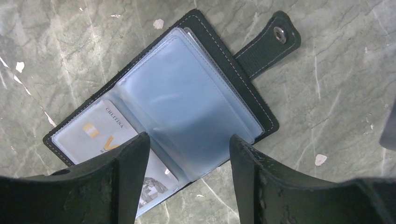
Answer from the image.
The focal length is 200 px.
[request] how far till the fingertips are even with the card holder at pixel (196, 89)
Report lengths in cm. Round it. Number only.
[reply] 2
